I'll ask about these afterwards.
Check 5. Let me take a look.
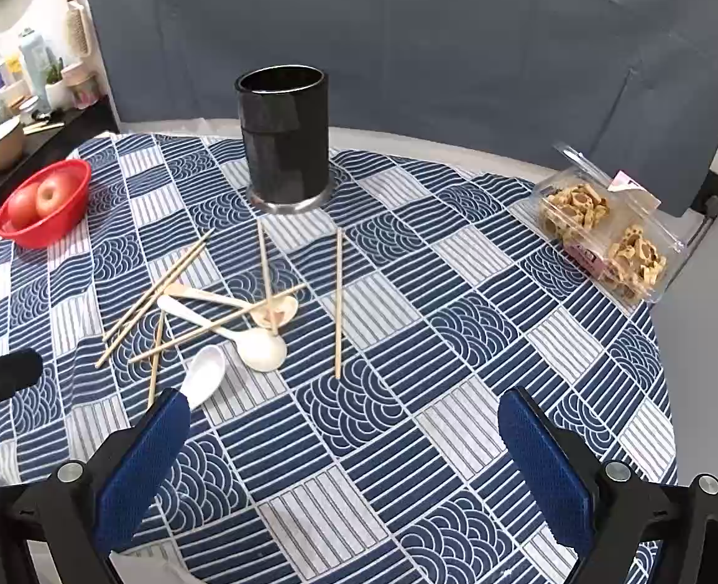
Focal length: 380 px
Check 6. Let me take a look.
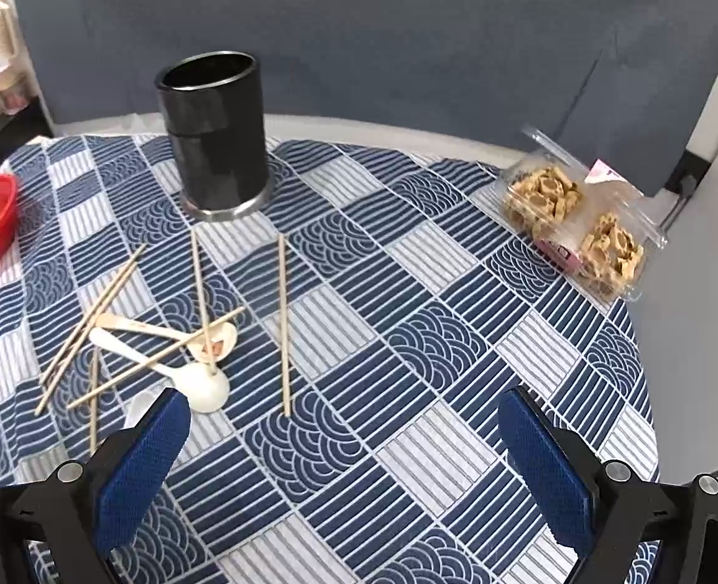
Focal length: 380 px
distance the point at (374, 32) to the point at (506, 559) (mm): 574
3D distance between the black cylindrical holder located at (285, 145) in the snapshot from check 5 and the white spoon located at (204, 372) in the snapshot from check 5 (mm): 254
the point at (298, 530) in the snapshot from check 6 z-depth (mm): 234
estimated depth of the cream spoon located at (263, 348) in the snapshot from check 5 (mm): 327
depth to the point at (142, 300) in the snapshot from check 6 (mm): 330
